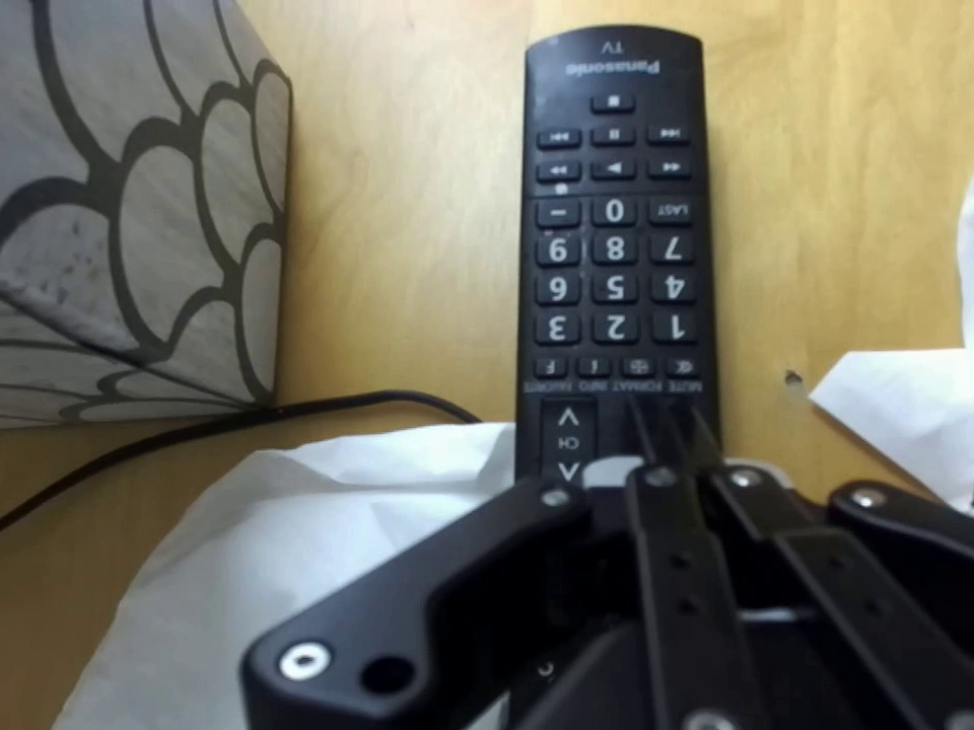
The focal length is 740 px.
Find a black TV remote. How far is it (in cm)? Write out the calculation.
Pixel: (615, 280)
Edges: (521, 253), (710, 256)
Apparent size = √((710 - 521)² + (256 - 253)²) = 189 px
True size ≈ 4.9 cm
Depth = focal length × true size / apparent size = 740 × 4.9 / 189 = 19.2 cm
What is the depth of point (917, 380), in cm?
19.5
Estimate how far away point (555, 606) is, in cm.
12.2
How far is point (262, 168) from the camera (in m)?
0.21
